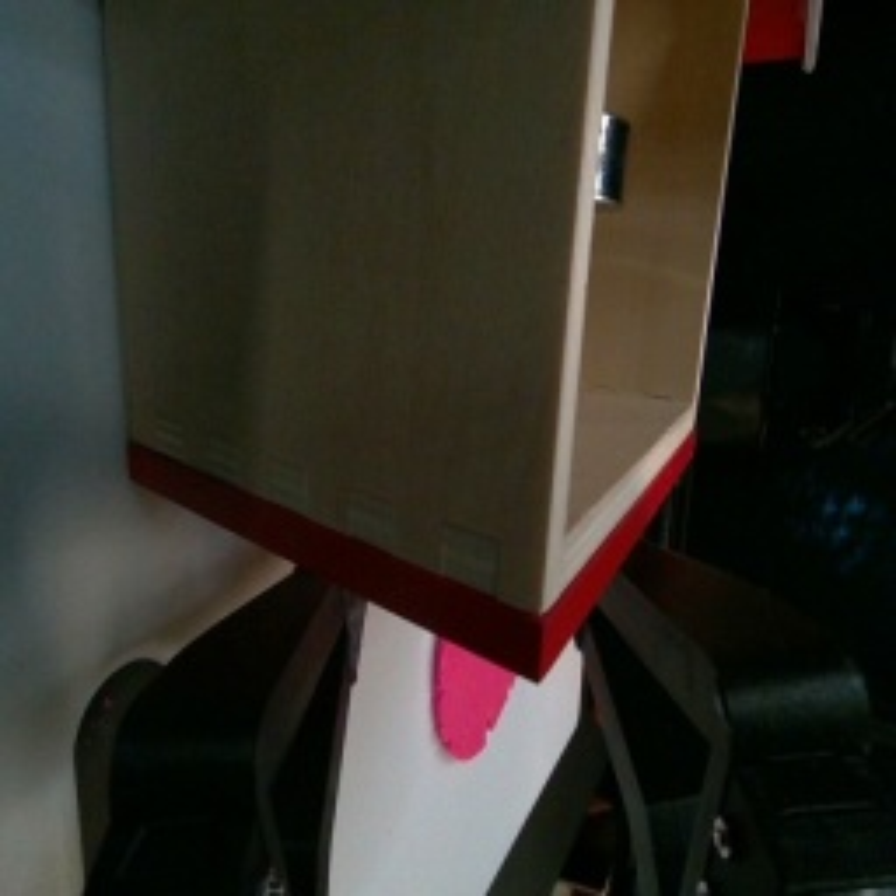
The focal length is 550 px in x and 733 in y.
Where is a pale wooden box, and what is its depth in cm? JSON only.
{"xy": [351, 246], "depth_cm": 6.7}
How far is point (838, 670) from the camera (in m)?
0.073
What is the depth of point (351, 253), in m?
0.067
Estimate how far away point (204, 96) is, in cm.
7.5
